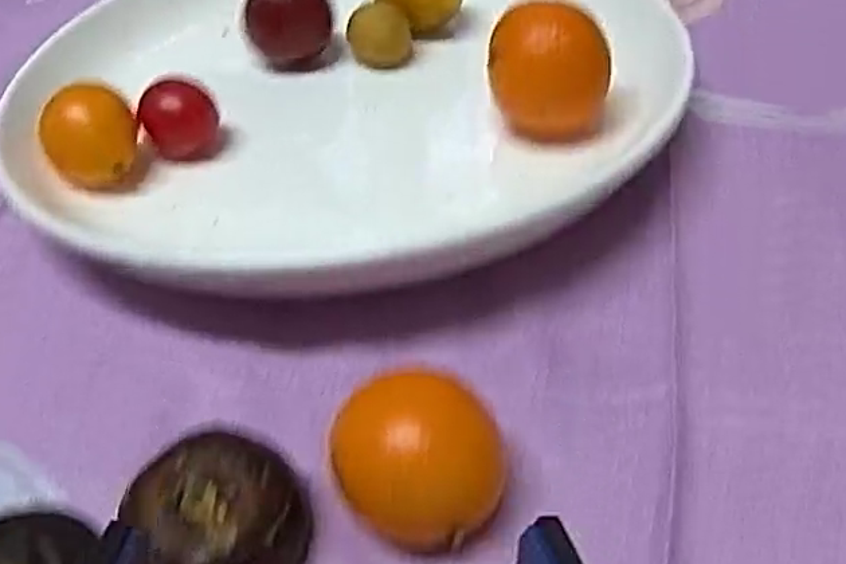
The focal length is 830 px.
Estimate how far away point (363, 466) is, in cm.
17.0
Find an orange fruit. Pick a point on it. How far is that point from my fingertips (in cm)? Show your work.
Where the fingertips would meet: pixel (348, 558), depth ~ 12.9 cm
Orange fruit: pixel (414, 443), depth ~ 16.7 cm
Forward = object depth - fingertip depth = 16.7 - 12.9 = 3.8 cm
Right of the fingertips ~ 1.4 cm
Down from the fingertips ~ -1.4 cm
Total distance = sqrt(forward**2 + right**2 + down**2) = sqrt(3.8**2 + 1.4**2 + (-1.4)**2) = 4.3 cm
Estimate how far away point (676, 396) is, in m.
0.198
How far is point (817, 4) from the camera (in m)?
0.309
